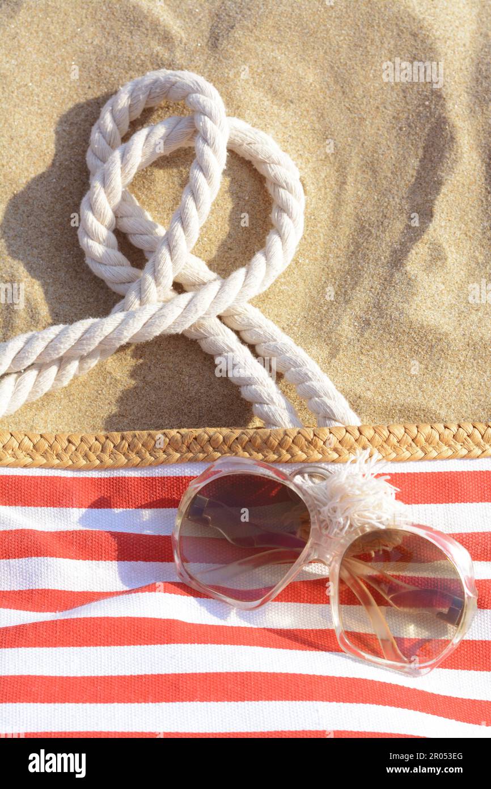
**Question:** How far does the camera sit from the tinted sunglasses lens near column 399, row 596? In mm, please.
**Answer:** 440mm

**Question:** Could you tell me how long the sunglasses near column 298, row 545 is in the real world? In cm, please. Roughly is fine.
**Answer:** 14cm

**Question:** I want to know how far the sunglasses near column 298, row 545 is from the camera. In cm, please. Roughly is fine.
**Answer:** 45cm

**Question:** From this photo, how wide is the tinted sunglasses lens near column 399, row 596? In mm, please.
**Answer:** 63mm

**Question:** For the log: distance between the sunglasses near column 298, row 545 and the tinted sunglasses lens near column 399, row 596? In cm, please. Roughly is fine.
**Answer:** 5cm

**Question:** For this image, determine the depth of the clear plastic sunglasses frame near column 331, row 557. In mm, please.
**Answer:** 442mm

